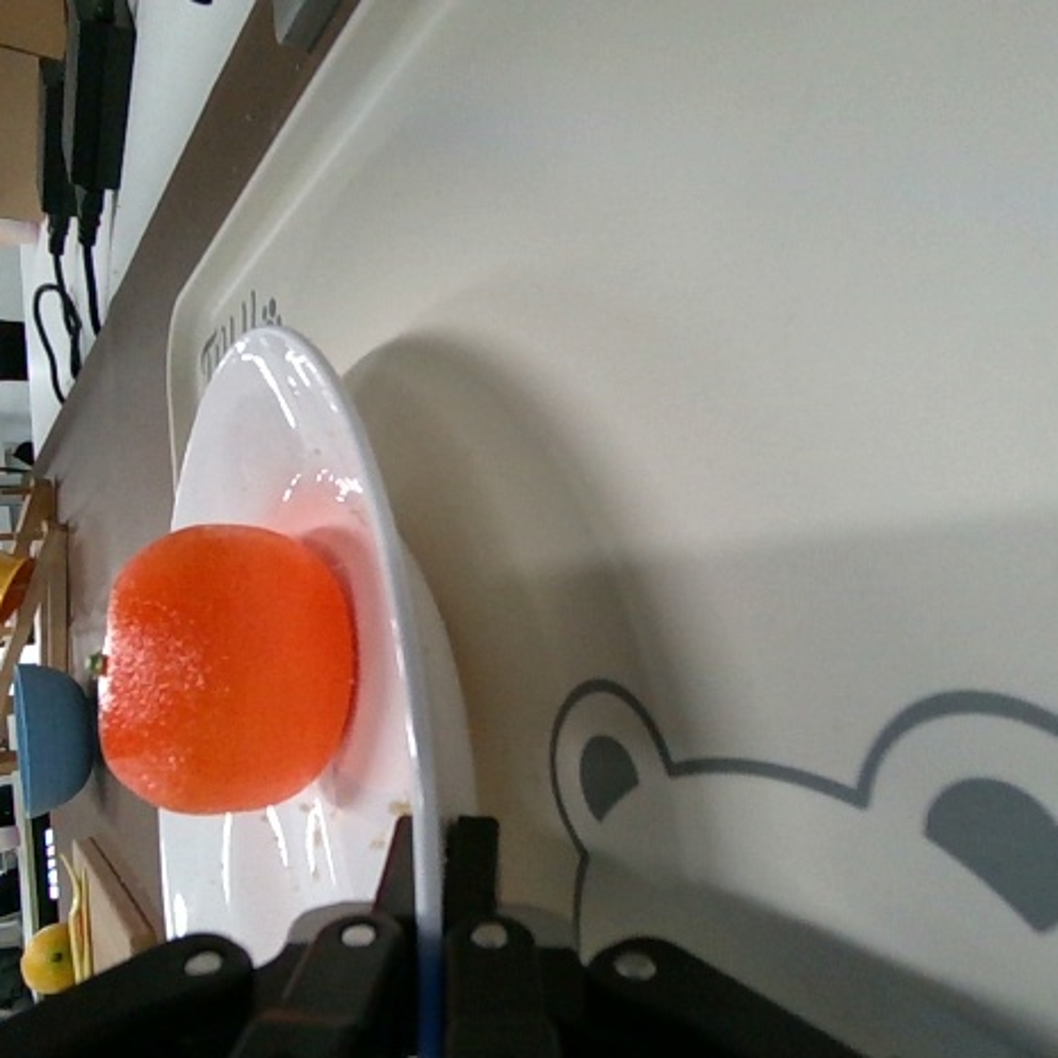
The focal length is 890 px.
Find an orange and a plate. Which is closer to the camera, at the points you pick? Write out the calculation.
Orange: pixel (233, 639), depth ~ 19.6 cm
Plate: pixel (279, 457), depth ~ 23.2 cm
Compare the depths: 19.6 < 23.2
Answer: orange
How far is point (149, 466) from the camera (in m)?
0.505
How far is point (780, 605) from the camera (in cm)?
12.3
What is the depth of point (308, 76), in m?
0.272
